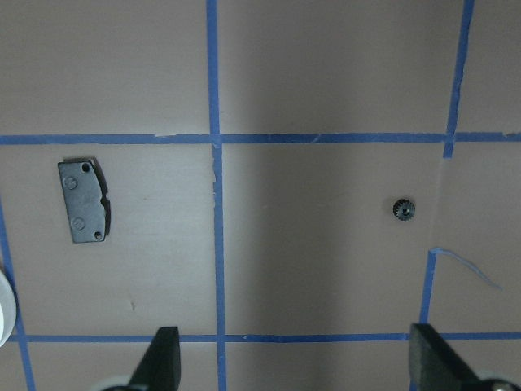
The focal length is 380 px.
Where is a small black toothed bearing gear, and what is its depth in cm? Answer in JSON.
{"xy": [404, 209], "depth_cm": 40.9}
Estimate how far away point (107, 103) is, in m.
0.379
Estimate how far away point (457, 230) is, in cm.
42.0
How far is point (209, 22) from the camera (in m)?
0.359
